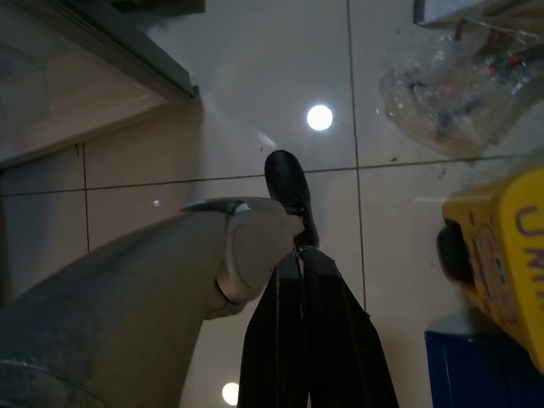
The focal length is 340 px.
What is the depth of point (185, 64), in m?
0.678
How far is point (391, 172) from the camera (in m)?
0.608
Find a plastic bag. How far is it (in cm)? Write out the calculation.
Position in the image: (456, 93)
Opposite edges: (446, 154), (475, 22)
Apparent size = sqrt((475 - 446)**2 + (154 - 22)**2) = 135 px
True size ~ 21.1 cm
Depth = focal length * true size / apparent size = 340 * 21.1 / 135 = 53.1 cm
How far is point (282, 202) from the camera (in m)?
0.611
